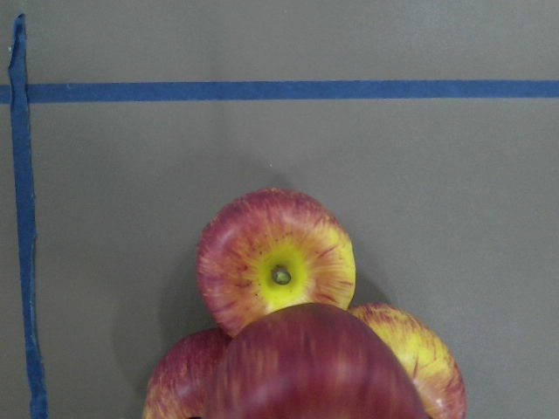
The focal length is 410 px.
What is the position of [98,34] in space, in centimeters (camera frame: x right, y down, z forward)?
(-9.3, -9.1, 20.7)

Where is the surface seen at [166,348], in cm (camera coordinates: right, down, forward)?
(-6.1, 7.4, 21.8)

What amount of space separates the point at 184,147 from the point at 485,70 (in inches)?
6.54

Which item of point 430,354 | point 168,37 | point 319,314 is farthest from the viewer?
point 168,37

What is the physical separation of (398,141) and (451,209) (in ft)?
0.154

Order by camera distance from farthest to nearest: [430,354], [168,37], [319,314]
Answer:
[168,37], [430,354], [319,314]

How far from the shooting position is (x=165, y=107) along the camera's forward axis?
0.211m

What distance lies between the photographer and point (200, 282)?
0.536ft

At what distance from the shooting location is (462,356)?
0.228 m

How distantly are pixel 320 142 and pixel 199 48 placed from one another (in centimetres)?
7.9

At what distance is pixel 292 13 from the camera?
0.694 ft

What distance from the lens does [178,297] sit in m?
0.217

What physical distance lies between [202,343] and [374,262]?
10.0 cm

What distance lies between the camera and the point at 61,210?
21.1cm

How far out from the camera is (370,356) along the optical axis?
130 millimetres

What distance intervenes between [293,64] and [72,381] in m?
0.206

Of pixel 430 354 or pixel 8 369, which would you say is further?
pixel 8 369

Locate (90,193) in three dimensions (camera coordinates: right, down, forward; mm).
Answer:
(-99, -10, 211)

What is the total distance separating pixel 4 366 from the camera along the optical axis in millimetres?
215

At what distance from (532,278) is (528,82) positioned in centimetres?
10.9

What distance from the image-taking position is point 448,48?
0.217 m

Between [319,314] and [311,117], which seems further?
[311,117]
